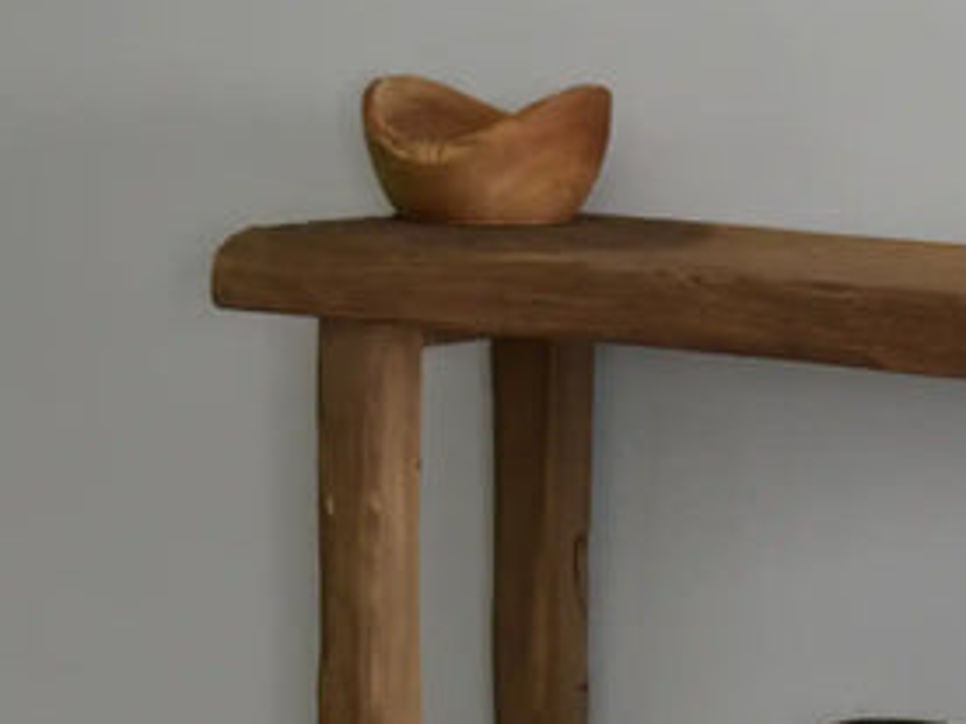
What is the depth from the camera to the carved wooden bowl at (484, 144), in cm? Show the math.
Edge pixels: (363, 138), (608, 150)
True size across the line of sight ≈ 26.2 cm
Size in the image = sqrt((608 - 363)^2 + (150 - 138)^2) = 245 px
Focal length ≈ 5880 px
Depth = focal length * true size / size in the image = 5880 * 26.2 / 245 = 628.8 cm
